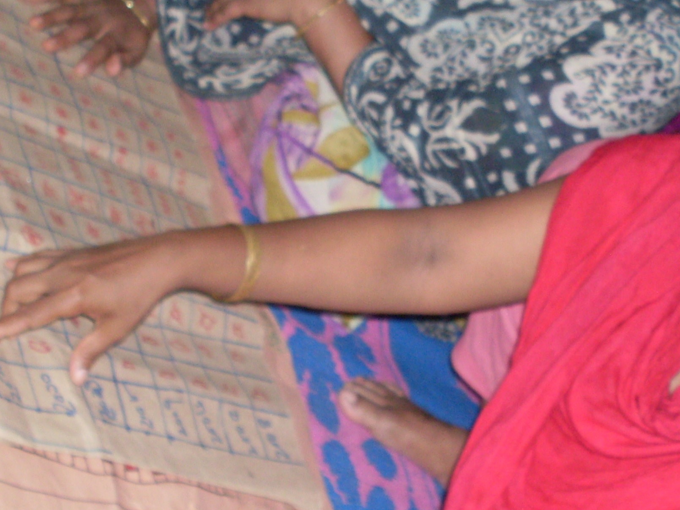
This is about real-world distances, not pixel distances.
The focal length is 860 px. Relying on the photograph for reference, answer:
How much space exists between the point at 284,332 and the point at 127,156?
0.37 metres

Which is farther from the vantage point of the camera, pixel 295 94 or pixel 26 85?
pixel 295 94

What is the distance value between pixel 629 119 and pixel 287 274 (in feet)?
2.02

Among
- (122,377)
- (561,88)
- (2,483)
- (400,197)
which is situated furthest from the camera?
(400,197)

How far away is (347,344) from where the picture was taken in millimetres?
1556

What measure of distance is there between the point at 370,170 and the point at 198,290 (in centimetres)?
56

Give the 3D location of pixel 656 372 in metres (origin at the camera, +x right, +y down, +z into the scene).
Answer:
(0.41, 0.15, 1.10)

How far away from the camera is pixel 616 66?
1281 millimetres

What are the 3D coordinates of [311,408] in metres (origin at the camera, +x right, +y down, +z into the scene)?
(-0.04, 0.24, 1.40)

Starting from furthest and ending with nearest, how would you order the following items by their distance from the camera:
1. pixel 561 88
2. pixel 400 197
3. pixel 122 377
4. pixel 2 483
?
pixel 400 197 → pixel 561 88 → pixel 122 377 → pixel 2 483

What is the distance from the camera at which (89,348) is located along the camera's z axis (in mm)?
1004

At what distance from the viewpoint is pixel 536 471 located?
1168 millimetres

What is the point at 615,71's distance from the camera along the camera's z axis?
1.28 metres

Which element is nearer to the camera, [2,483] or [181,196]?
[2,483]

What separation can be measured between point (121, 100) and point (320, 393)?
577mm

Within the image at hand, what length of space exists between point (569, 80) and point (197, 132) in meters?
0.67

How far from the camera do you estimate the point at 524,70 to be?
4.30ft

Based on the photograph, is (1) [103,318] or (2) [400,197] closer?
(1) [103,318]

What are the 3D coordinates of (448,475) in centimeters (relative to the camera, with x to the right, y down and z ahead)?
(19, 38, 149)

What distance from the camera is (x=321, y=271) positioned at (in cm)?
114

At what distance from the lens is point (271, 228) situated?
1132 millimetres

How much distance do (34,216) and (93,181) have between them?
0.16 metres

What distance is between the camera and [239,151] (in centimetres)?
164
